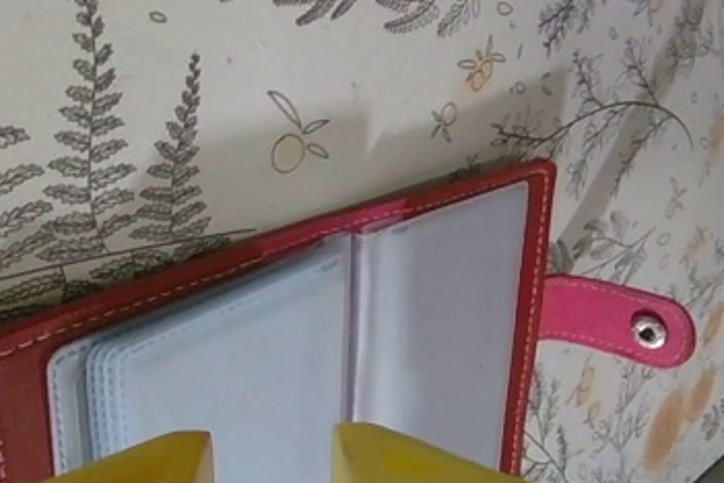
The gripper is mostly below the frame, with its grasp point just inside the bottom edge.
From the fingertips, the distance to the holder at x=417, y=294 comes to 9.8 centimeters.
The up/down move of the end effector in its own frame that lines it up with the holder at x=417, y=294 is 3.4 centimeters down.
